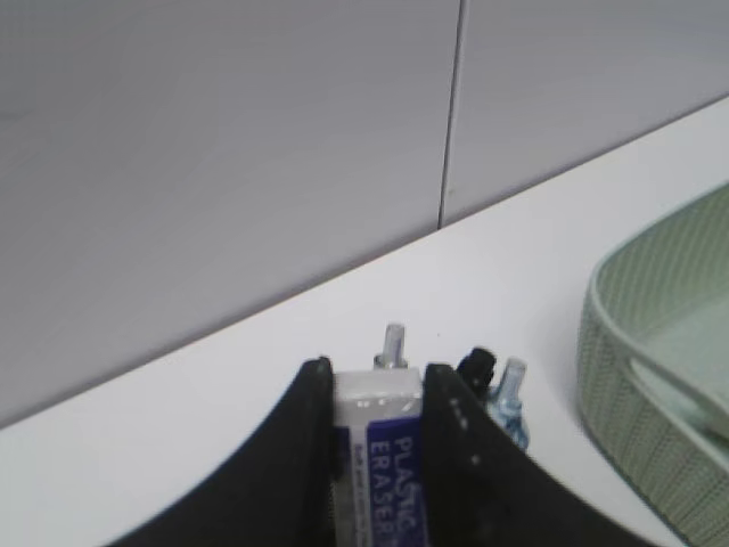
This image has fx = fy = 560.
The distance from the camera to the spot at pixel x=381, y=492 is 11 cm.
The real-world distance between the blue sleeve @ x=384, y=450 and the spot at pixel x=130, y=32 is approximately 18 cm.
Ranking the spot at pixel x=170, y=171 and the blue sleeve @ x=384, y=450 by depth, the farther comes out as the spot at pixel x=170, y=171.
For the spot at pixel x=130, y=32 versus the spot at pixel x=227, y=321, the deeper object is the spot at pixel x=227, y=321.
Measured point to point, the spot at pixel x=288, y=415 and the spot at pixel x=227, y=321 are 25 cm apart.
